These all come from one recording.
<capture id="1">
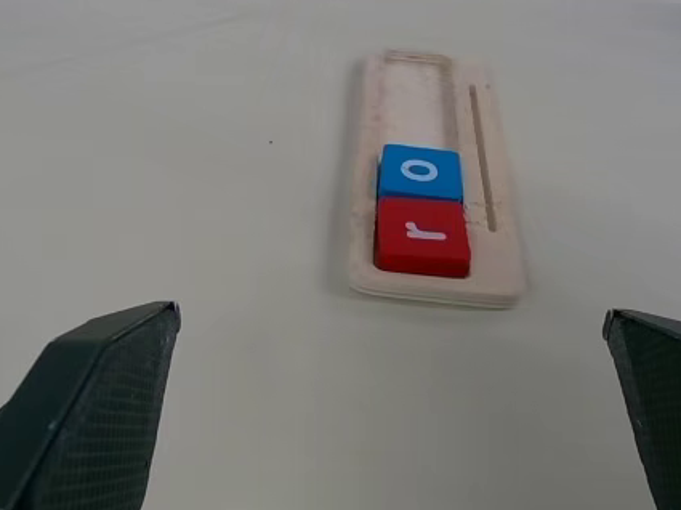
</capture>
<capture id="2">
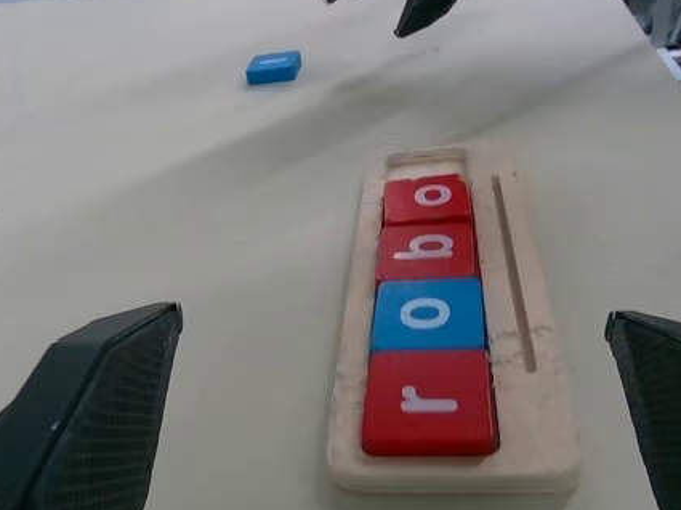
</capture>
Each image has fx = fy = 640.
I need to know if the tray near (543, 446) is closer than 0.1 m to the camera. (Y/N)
N.
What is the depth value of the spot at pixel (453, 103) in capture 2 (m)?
0.349 m.
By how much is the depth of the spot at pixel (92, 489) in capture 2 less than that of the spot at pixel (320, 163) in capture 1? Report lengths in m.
0.203 m.
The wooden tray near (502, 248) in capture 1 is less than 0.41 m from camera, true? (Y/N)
Y.
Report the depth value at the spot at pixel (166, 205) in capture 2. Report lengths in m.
0.314 m.
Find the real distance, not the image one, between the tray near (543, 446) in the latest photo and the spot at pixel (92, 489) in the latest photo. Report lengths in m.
0.125 m.
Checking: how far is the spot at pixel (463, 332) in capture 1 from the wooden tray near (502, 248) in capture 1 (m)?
0.040 m.
